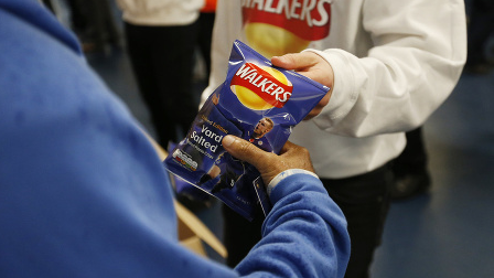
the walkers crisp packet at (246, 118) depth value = 0.930 meters.
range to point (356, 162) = 1.164 meters.
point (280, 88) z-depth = 0.914 meters.
